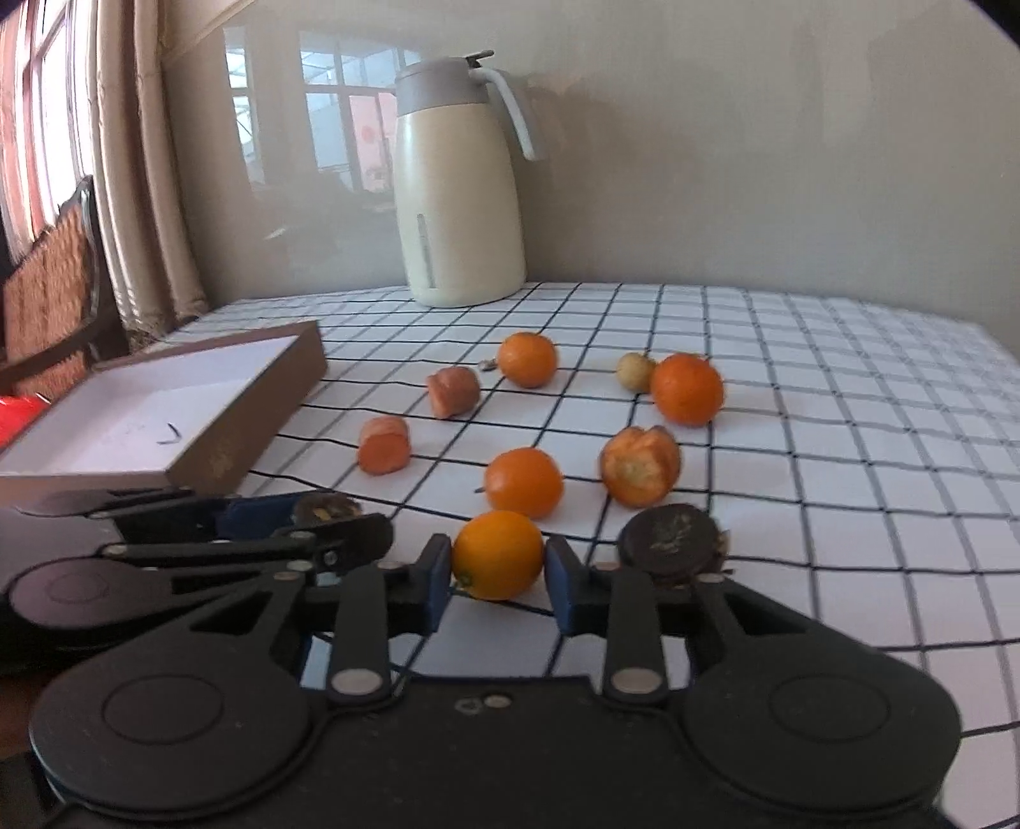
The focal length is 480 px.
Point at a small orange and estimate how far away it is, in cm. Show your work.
Pixel: (498, 555)
Edges: (498, 508), (498, 601)
Size in pixels = 601 - 508 = 93 px
Physical size ≈ 2.8 cm
Distance from the camera = focal length * physical size / size in pixels = 480 * 2.8 / 93 = 14.5 cm
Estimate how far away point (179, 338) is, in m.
0.600
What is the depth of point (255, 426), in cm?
28.0
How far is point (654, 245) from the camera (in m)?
0.491
